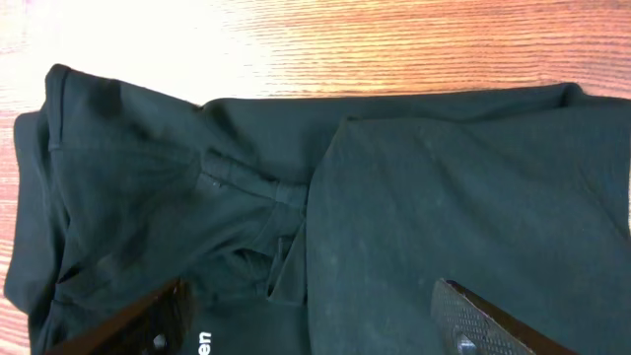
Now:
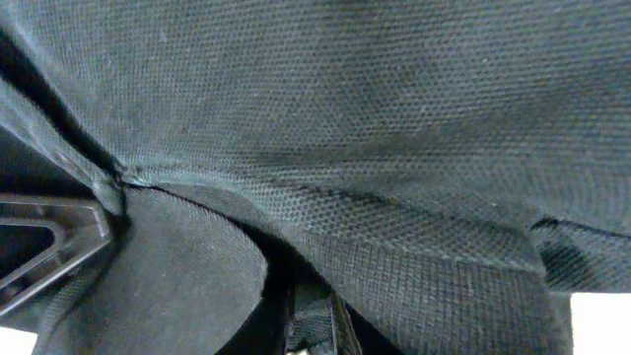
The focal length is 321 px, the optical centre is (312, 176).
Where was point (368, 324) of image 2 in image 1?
on the gripper
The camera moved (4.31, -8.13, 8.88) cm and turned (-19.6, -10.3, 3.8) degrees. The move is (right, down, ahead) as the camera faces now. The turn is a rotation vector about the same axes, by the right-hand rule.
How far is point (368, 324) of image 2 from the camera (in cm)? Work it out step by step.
Same point in image 1: it moves with the camera, so can't triangulate
Depth by eye ≈ 6.4 cm
